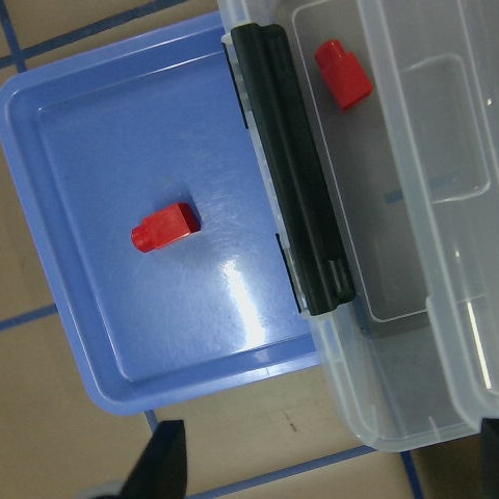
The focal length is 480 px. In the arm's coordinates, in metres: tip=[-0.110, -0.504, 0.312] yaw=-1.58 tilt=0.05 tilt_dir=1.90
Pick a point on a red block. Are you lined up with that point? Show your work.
Red block: pixel (174, 222)
Spot straight below the gripper: (328, 315)
Offset right in the picture: about -0.140 m
Offset up in the picture: about 0.051 m
Picture right, in the arm's axes = (cos(yaw), sin(yaw)) = (cos(-1.58), sin(-1.58)) = (-0.009, -1.000)
Picture up, in the arm's axes = (-sin(yaw), cos(yaw)) = (1.000, -0.009)
Move = offset right * picture right + offset up * picture up = -0.140 * (-0.009, -1.000) + 0.051 * (1.000, -0.009) = (0.052, 0.140) m
Goal = tip + move = (-0.110, -0.504) + (0.052, 0.140) = (-0.058, -0.364) m
Distance to move = sqrt(0.052^2 + 0.140^2) = 0.149 m
Lined up (within 0.02 m)? 0.149 >= 0.02, so no
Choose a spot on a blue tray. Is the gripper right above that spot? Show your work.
Blue tray: pixel (127, 129)
Spot straight below the gripper: (328, 315)
Offset right in the picture: about -0.189 m
Offset up in the picture: about 0.140 m
Picture right, in the arm's axes = (cos(yaw), sin(yaw)) = (cos(-1.58), sin(-1.58)) = (-0.009, -1.000)
Picture up, in the arm's axes = (-sin(yaw), cos(yaw)) = (1.000, -0.009)
Move = offset right * picture right + offset up * picture up = -0.189 * (-0.009, -1.000) + 0.140 * (1.000, -0.009) = (0.142, 0.188) m
Goal = tip + move = (-0.110, -0.504) + (0.142, 0.188) = (0.032, -0.316) m
Distance to move = sqrt(0.142^2 + 0.188^2) = 0.236 m
Lined up (within 0.02 m)? 0.236 >= 0.02, so no
